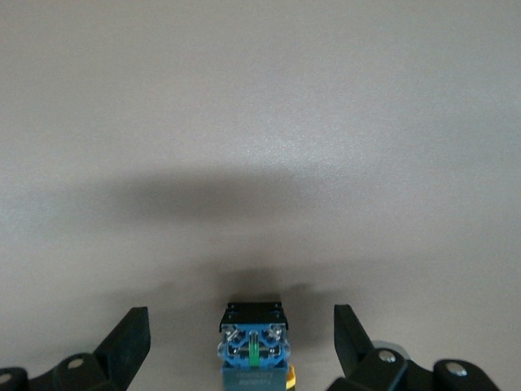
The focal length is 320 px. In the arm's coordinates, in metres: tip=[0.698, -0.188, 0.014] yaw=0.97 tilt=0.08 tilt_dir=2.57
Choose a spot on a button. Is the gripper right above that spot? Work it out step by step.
Button: at (254, 346)
Spot straight below the gripper: (242, 304)
Error right in the image ≈ 0.006 m
Error up in the image ≈ -0.016 m
Image right, in the arm's axes = (cos(yaw), sin(yaw)) = (cos(0.97), sin(0.97)) = (0.565, 0.825)
Image up, in the arm's axes = (-sin(yaw), cos(yaw)) = (-0.825, 0.565)
Move = error right × image right + error up × image up = 0.006 × (0.565, 0.825) + (-0.016) × (-0.825, 0.565) = (0.017, -0.004) m
Target = tip + move = (0.698, -0.188) + (0.017, -0.004) = (0.715, -0.192) m
Distance to move = √(0.017² + (-0.004)²) = 0.017 m
Lined up (within 0.02 m)? 0.017 < 0.02, so yes
